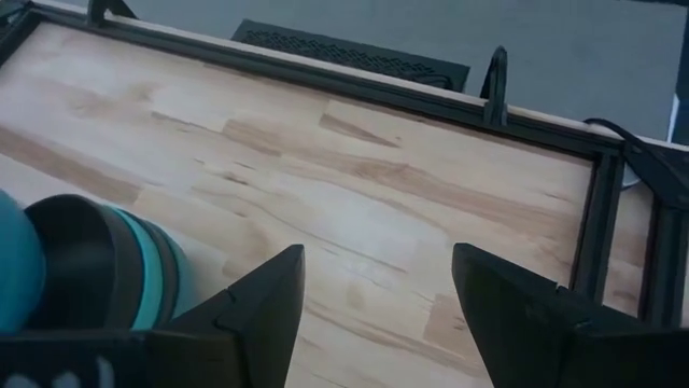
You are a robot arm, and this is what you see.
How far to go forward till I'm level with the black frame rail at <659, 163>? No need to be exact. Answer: ~21 cm
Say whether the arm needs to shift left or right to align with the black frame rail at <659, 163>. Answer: Right
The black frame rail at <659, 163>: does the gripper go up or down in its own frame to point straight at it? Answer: Down
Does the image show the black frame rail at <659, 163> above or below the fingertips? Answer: Above
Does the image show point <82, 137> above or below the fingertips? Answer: Above
